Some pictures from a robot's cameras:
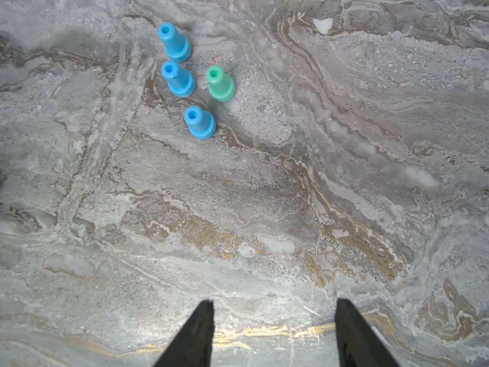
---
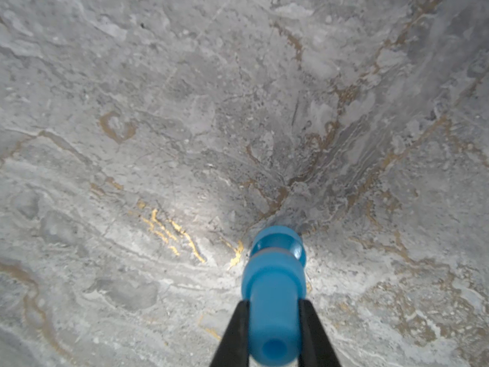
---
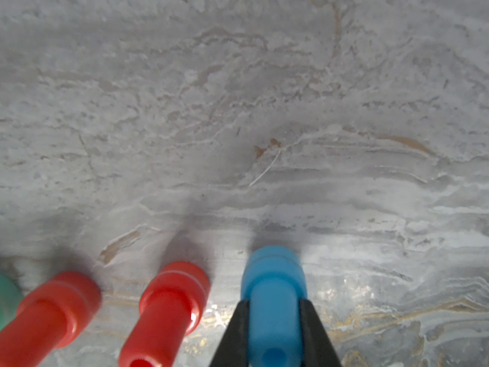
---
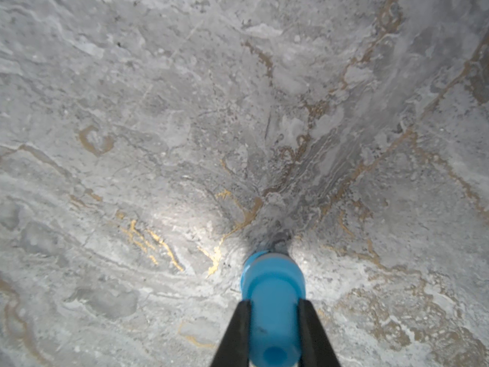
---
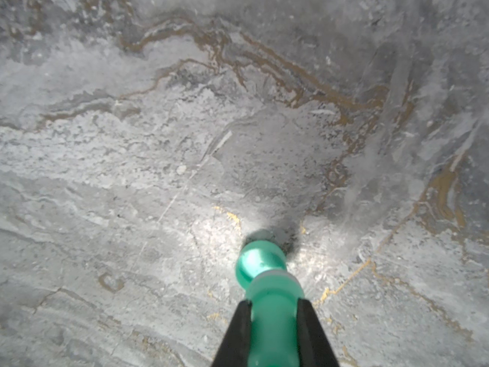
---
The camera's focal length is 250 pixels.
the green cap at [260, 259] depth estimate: 12 centimeters
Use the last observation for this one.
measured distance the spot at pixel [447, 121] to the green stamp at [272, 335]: 11 centimeters
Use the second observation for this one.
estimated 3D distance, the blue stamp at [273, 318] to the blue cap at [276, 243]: 4 centimeters
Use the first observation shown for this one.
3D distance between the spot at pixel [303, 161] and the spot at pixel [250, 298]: 13 centimeters
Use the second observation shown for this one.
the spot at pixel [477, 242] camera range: 11 centimeters
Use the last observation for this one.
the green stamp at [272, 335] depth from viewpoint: 8 centimeters
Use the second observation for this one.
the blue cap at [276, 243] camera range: 11 centimeters
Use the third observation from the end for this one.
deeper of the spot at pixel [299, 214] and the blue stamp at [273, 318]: the spot at pixel [299, 214]
